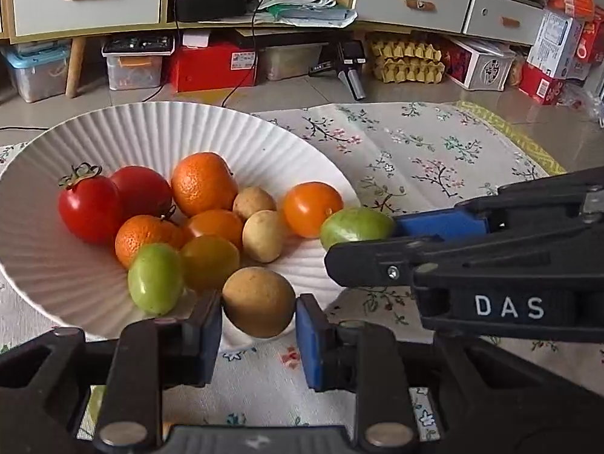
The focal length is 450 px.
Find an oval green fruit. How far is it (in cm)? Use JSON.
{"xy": [155, 277], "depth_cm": 19.1}
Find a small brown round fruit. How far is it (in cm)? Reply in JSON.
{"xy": [259, 297], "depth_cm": 14.8}
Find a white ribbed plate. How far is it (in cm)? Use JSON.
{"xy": [71, 280], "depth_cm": 20.2}
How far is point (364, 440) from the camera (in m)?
0.06
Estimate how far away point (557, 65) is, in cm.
145.1
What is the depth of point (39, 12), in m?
0.90
